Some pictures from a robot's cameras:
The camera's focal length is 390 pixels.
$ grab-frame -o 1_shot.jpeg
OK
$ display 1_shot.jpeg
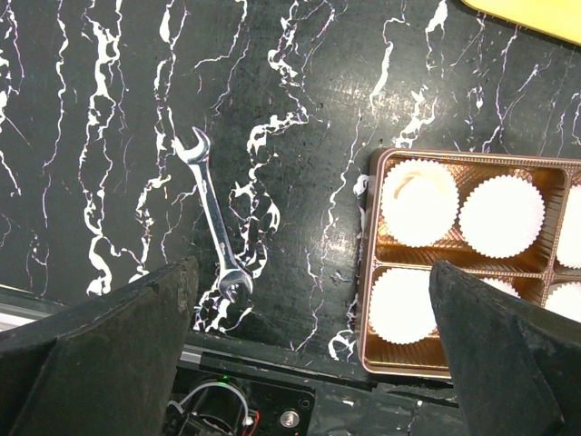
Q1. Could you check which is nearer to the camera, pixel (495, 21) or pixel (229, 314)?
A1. Pixel (495, 21).

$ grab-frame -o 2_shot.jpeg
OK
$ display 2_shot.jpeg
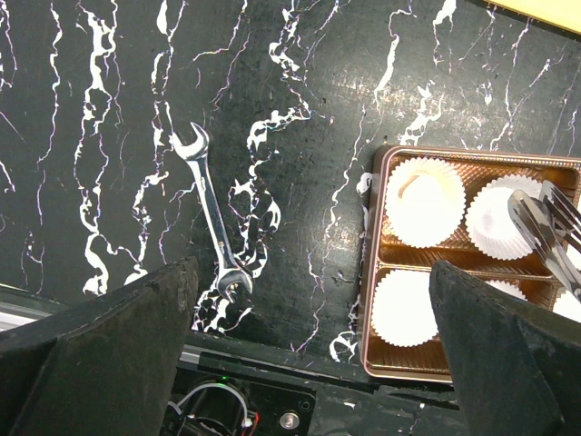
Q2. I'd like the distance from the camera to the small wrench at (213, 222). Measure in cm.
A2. 38.0 cm.

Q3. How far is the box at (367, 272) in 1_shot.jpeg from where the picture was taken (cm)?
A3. 33.2 cm.

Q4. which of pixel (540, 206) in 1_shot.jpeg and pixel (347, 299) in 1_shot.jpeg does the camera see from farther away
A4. Pixel (347, 299) in 1_shot.jpeg.

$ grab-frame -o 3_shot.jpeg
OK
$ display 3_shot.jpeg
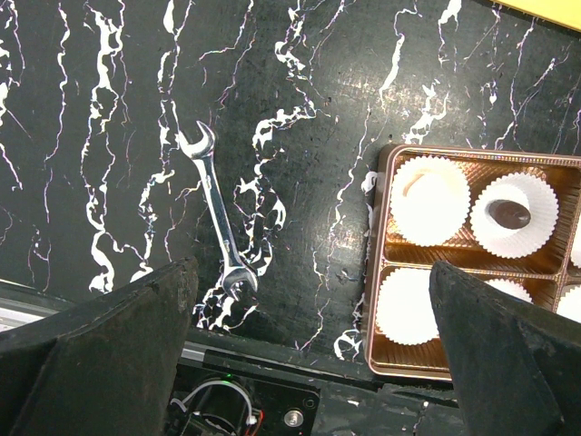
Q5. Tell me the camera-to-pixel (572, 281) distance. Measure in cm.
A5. 31.9 cm.

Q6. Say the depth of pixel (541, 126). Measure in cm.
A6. 33.7 cm.

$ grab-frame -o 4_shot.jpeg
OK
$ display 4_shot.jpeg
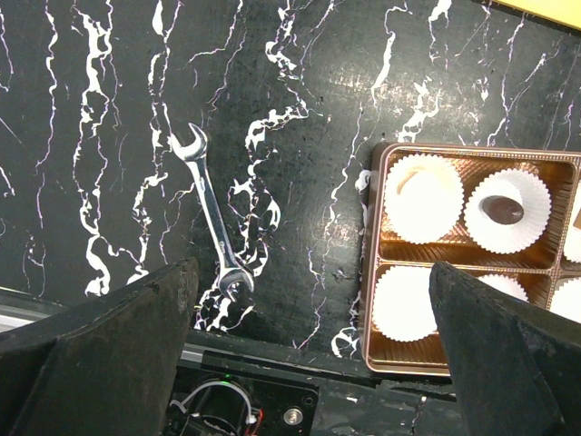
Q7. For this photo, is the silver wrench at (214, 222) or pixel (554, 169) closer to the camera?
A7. Pixel (554, 169).

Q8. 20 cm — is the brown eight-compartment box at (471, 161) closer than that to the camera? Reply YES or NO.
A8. NO.

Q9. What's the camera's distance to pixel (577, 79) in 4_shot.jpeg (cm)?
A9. 32.8 cm.

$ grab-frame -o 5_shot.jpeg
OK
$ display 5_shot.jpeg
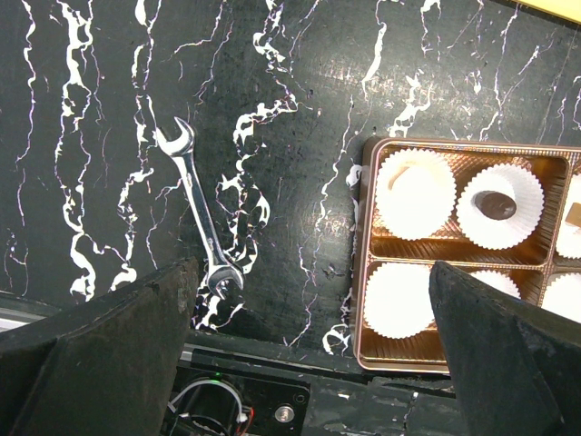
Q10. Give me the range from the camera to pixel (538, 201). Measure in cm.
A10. 32.1 cm.

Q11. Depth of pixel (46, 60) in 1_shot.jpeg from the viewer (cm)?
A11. 37.2 cm.

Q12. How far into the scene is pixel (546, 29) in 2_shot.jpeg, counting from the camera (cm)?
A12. 32.0 cm.

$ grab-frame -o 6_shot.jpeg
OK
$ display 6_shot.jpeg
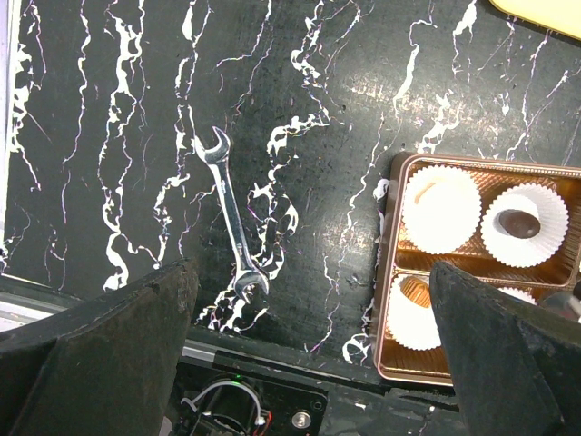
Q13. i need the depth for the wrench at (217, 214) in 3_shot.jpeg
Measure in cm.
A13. 38.1 cm.

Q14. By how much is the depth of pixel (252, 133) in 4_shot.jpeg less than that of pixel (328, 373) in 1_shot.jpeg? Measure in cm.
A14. 5.7 cm.

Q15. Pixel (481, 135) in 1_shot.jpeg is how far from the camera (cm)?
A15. 35.5 cm.

